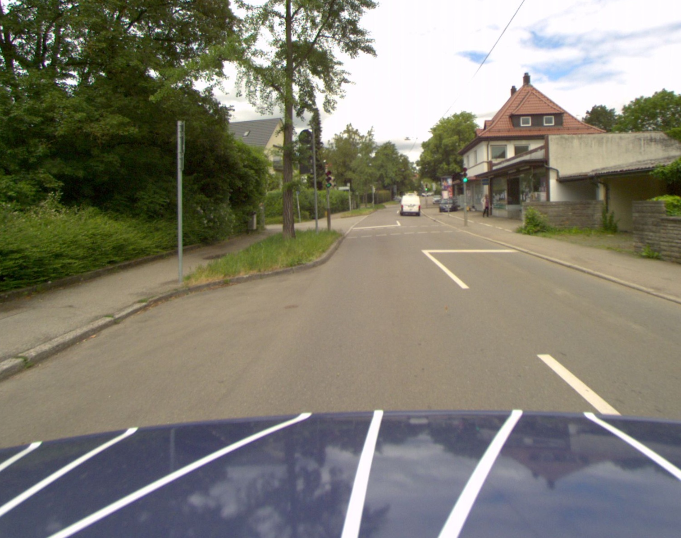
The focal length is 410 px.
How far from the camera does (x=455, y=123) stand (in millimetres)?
52020

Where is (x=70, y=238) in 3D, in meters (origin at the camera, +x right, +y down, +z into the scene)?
(-5.17, -0.65, 8.50)

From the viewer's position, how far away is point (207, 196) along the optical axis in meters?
16.3

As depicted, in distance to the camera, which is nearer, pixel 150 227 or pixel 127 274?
pixel 127 274

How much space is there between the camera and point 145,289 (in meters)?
8.76

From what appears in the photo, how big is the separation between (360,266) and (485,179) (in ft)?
81.9

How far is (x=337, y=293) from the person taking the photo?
7656 mm

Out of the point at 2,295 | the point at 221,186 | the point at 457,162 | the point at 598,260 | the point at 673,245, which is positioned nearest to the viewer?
the point at 2,295

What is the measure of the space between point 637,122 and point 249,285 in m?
81.0

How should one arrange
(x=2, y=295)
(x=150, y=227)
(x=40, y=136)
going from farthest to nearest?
1. (x=150, y=227)
2. (x=40, y=136)
3. (x=2, y=295)

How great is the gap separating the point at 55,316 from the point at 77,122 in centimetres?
520

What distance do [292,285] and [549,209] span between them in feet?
40.3

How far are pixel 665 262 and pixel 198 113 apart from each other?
40.4ft

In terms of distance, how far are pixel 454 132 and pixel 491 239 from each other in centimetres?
4179

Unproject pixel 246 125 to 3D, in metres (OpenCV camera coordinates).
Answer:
(-12.05, -18.85, 52.70)

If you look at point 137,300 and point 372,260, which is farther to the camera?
point 372,260

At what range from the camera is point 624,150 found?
59.7 feet

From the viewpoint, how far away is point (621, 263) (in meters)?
8.98

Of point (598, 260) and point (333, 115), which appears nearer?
point (598, 260)

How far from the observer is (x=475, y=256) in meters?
11.3

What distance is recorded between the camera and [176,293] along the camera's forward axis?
27.4ft

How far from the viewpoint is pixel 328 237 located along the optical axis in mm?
15886

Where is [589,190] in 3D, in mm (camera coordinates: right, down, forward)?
(12325, -3798, 18820)
